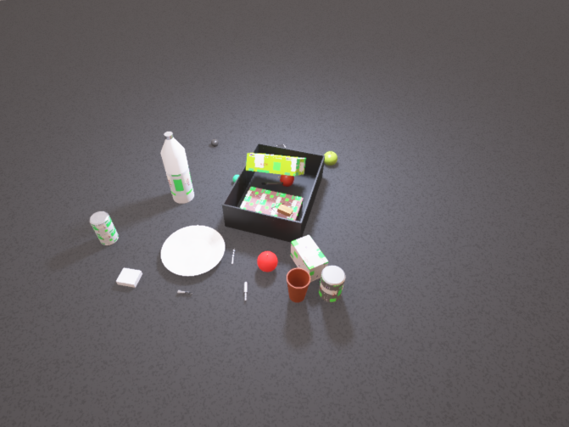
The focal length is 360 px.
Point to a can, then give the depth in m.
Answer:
[331, 283], 1.120 m

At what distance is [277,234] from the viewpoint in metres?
1.357

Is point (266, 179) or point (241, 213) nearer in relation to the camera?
point (241, 213)

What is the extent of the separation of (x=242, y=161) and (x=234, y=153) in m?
0.078

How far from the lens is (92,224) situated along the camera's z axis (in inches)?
49.19

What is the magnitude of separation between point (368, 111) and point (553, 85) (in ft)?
3.876

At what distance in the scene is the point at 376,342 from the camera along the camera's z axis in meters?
1.110

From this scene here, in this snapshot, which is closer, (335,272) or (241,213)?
(335,272)

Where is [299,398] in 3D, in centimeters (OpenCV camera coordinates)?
(4.1, 50.2, 99.4)

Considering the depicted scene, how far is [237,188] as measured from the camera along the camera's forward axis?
4.716ft

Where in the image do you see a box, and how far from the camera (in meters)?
(276, 164), 1.385 meters

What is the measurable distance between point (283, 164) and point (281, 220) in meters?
0.226

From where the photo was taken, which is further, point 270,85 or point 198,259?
point 270,85

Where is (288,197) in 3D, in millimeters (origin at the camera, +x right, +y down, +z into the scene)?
(17, -64, 1443)

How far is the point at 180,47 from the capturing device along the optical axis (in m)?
2.560

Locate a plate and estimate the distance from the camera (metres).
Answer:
[192,250], 1.324 metres

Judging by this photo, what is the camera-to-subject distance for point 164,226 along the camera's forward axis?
4.618 feet

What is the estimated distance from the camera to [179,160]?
1345mm

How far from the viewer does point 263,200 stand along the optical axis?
1429 mm

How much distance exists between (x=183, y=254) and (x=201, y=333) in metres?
0.317
